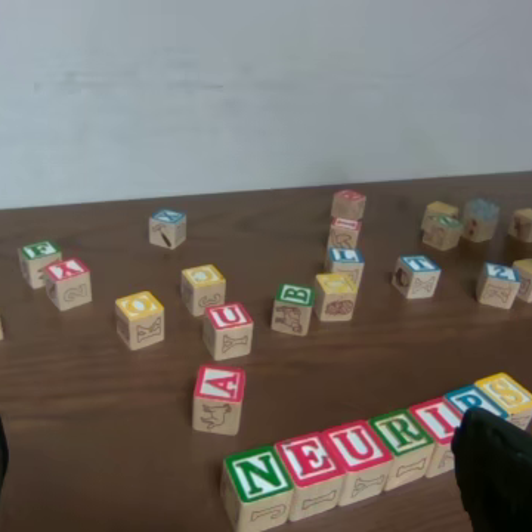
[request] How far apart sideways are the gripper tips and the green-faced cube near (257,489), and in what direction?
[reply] Right by 1.6 cm
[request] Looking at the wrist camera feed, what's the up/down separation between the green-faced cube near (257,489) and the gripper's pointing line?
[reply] Down by 13.4 cm
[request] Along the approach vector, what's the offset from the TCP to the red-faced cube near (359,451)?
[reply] ~12.3 cm
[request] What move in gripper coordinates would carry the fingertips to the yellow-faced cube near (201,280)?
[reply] Left by 2.1 cm, down by 11.7 cm and forward by 29.0 cm
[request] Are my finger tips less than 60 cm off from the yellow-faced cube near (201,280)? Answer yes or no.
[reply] Yes
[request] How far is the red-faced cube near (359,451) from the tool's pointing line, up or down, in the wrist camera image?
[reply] Down by 13.6 cm
